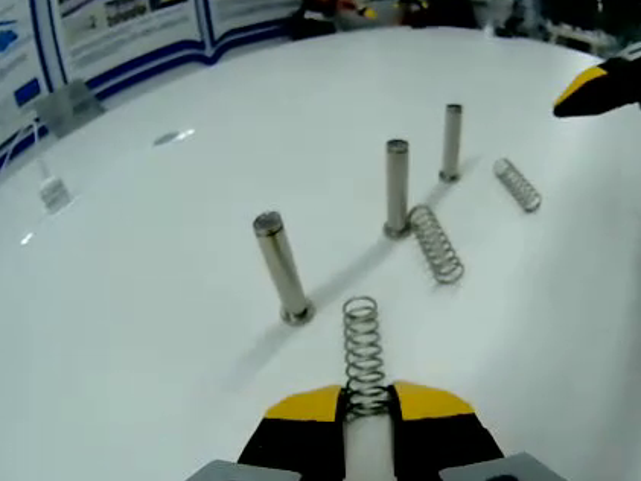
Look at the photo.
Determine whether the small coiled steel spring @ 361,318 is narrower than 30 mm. Yes.
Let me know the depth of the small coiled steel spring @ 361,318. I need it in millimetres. 148 mm.
